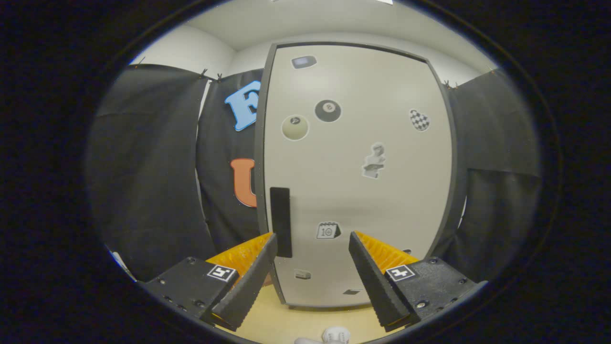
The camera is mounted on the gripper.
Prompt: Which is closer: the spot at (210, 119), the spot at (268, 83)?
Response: spot at (268, 83)

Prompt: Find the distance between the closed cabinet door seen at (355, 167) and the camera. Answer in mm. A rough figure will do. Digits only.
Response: 243

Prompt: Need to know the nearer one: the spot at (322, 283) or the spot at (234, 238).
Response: spot at (322, 283)

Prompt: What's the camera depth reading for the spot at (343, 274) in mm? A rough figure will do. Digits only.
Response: 269

